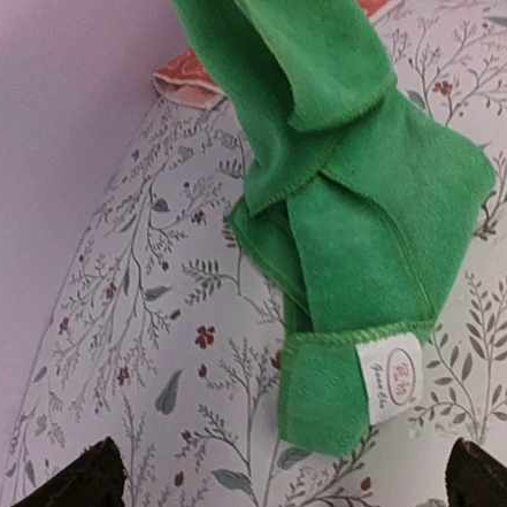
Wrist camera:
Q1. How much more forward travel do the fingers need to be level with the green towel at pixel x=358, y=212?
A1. Looks like 11.5 centimetres.

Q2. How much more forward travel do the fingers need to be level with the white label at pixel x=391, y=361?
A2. Looks like 5.9 centimetres.

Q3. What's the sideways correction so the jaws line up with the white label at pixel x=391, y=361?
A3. That's 4.3 centimetres to the right.

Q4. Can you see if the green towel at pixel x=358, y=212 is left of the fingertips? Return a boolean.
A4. false

